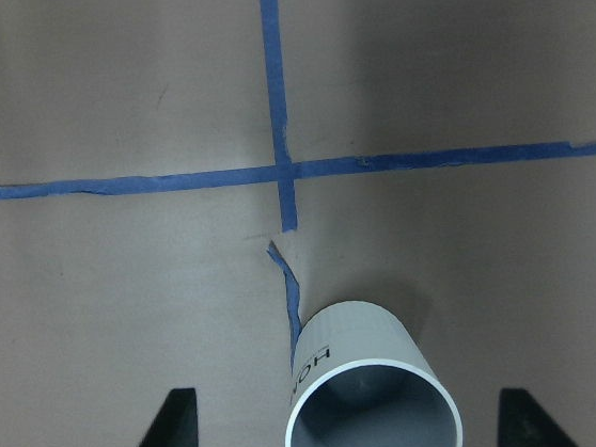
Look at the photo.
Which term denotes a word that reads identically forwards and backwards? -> A palindrome
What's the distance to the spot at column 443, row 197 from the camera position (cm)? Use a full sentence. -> From where the picture was taken, the spot at column 443, row 197 is about 30.4 centimetres away.
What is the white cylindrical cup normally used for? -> Holding drinks
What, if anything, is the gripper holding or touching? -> Nothing
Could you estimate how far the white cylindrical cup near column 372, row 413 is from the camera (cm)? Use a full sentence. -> The image puts the white cylindrical cup near column 372, row 413 at a depth of 31.1 centimetres.
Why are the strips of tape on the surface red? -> They are blue, not red.
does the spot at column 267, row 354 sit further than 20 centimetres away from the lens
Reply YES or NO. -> YES
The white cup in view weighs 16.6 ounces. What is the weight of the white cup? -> 16.6 ounces
